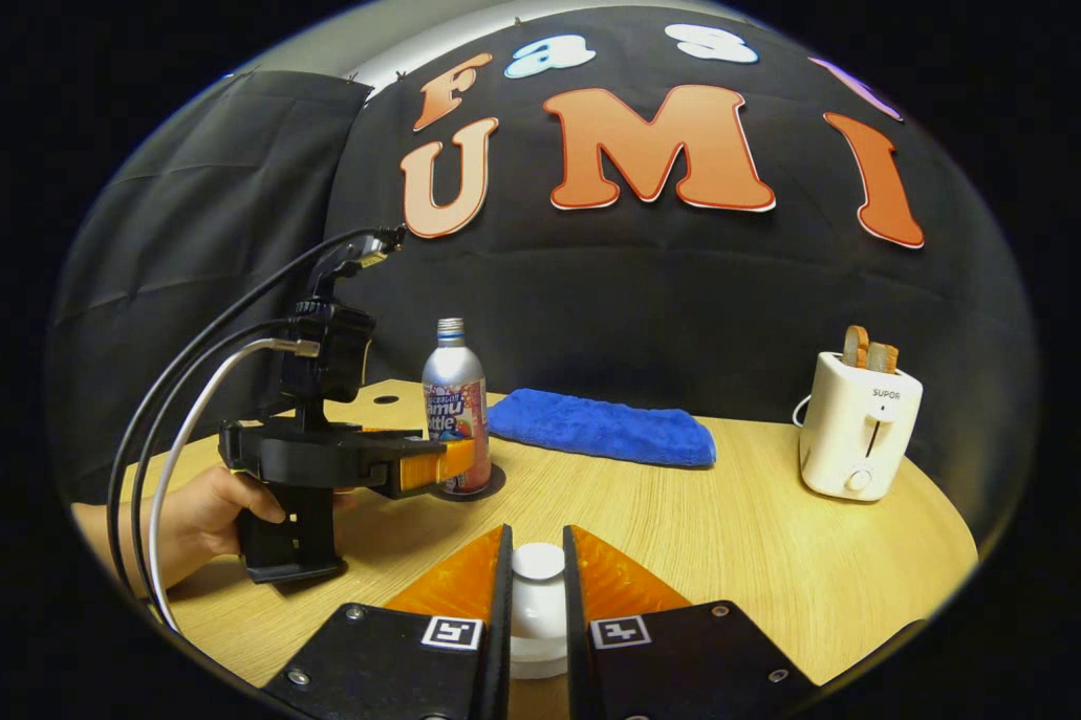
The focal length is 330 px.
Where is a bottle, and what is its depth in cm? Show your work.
Pixel: (454, 419)
Opposite edges: (425, 409), (486, 403)
Apparent size = √((486 − 425)² + (409 − 403)²) = 61 px
True size ≈ 5.6 cm
Depth = focal length × true size ÷ apparent size = 330 × 5.6 ÷ 61 = 30.3 cm
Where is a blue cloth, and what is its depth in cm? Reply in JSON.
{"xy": [599, 429], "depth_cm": 44.3}
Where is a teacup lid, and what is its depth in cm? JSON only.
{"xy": [537, 587], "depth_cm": 10.3}
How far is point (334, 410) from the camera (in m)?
0.57
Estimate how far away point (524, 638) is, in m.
0.08
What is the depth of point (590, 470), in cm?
37.1
